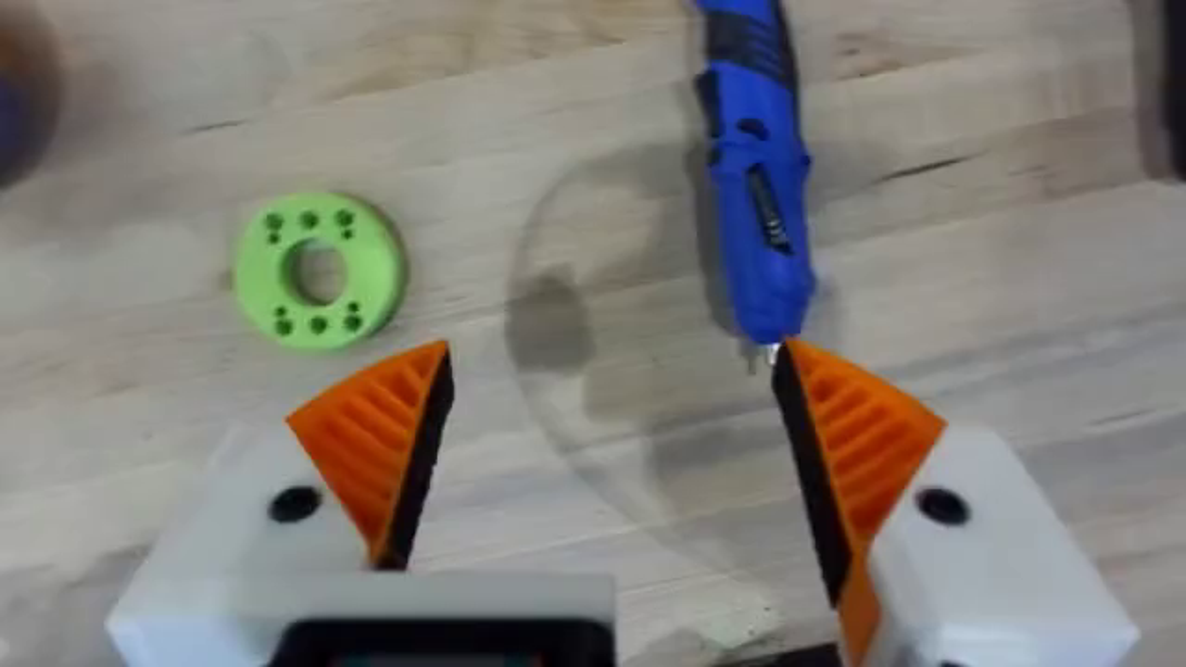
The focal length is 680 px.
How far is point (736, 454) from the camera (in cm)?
40.9
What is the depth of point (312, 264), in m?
0.392
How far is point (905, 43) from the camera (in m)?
0.385
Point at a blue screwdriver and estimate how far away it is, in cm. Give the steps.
Location: (747, 84)
Endpoints: (712, 177), (809, 163)
Apparent size = √((809 - 712)² + (177 - 163)²) = 98 px
Real size ≈ 5.2 cm
Distance from the camera = focal length · real size / apparent size = 680 · 5.2 / 98 = 36.1 cm
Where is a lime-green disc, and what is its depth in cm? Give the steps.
Location: (327, 219)
Endpoints: (236, 271), (406, 271)
Apparent size = 406 - 236 = 170 px
Real size ≈ 9.1 cm
Distance from the camera = focal length · real size / apparent size = 680 · 9.1 / 170 = 36.4 cm
